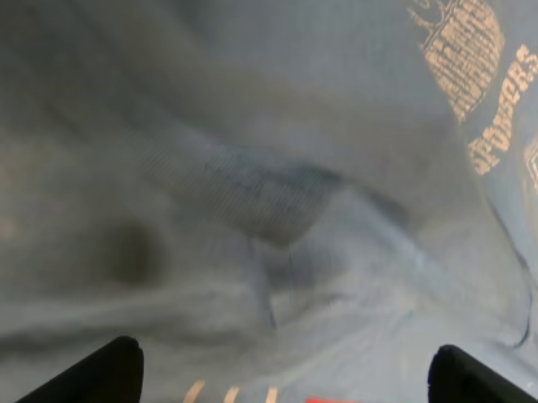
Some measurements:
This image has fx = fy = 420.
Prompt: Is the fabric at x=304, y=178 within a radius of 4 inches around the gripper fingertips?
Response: yep

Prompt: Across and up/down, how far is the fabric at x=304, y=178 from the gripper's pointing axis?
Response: right 0.2 inches, up 1.1 inches

